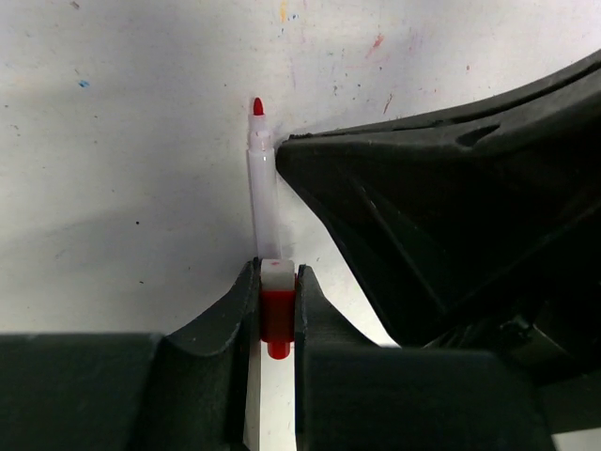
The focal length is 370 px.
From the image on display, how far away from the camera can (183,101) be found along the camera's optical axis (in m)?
0.11

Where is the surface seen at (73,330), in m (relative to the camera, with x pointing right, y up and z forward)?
(-0.071, -0.032, 0.115)

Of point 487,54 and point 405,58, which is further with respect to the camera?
point 487,54

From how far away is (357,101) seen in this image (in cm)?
15.3

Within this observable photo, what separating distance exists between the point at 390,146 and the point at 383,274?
4.2 cm

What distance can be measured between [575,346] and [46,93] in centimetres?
12.7

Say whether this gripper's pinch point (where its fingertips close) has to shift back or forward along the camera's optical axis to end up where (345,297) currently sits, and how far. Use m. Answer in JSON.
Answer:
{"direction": "forward", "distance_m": 0.055}

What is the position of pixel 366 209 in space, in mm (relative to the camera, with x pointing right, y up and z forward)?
(20, 5, 111)

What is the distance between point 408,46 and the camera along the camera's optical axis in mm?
159

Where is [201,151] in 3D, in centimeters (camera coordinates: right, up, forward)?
(-3.2, 2.5, 11.9)

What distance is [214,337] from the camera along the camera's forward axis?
0.248 feet

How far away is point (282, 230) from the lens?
0.15 m

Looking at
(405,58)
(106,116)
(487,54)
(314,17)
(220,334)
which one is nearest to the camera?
(220,334)

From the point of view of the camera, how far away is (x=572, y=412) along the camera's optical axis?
0.07 metres

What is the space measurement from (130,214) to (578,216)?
11.2 centimetres

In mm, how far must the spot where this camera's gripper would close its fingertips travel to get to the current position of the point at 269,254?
10

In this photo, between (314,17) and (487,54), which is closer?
(314,17)

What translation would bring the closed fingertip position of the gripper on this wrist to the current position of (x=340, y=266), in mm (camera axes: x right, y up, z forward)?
(27, -2, 41)

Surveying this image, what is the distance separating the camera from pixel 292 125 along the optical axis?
0.14 meters

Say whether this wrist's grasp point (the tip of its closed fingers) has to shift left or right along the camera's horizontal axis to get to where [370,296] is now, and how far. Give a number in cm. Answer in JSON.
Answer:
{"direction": "right", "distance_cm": 2.8}

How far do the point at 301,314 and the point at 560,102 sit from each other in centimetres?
6.8

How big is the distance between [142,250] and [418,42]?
144 millimetres

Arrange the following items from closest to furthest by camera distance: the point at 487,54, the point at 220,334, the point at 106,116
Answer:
1. the point at 220,334
2. the point at 106,116
3. the point at 487,54

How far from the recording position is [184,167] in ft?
0.39

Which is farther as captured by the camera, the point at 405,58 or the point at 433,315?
the point at 405,58

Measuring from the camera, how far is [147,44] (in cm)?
9.8

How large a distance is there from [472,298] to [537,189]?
29 millimetres
